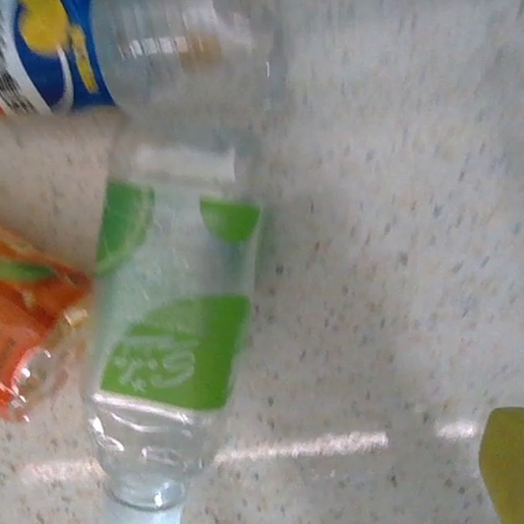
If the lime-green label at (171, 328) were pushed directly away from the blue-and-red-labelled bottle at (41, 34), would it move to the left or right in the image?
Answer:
Right
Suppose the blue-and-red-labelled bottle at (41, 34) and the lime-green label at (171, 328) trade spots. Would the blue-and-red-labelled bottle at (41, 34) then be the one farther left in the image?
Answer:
No
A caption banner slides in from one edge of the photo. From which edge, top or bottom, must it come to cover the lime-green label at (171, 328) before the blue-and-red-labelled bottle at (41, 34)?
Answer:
Bottom
